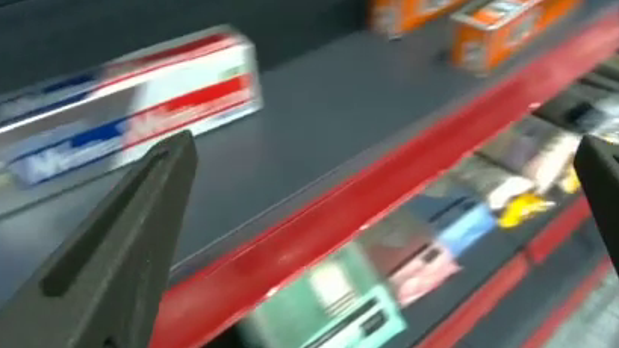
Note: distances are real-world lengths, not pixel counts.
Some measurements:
Compute the norm of the vector from the spot at pixel x=524, y=330 to the spot at pixel x=96, y=185.
1030 mm

Between the spot at pixel x=553, y=289 and the spot at pixel x=173, y=94, which is nearer the lens?
the spot at pixel x=173, y=94

Say the depth of the spot at pixel x=524, y=330.
1081 mm

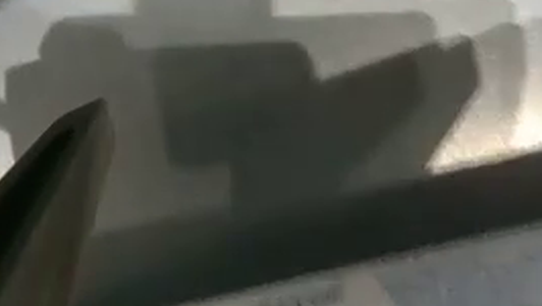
Compute the norm of the vector from the spot at pixel x=369, y=121 to the spot at pixel x=524, y=74.
44 mm

Say the depth of the spot at pixel x=404, y=72.
176 mm

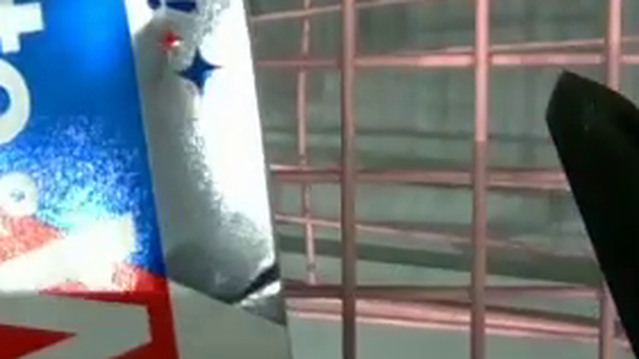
Compute the norm of the vector from the spot at pixel x=303, y=10 to the spot at pixel x=510, y=357.
389 mm

Say the depth of the spot at pixel x=385, y=137.
761 mm

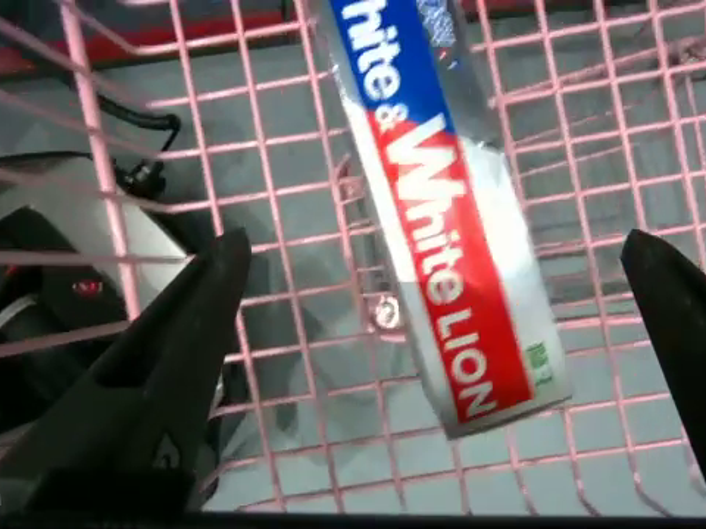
Compute the norm of the vector from the spot at pixel x=138, y=224 to the spot at pixel x=397, y=112.
575 mm

Say the depth of the spot at pixel x=116, y=310.
641 mm

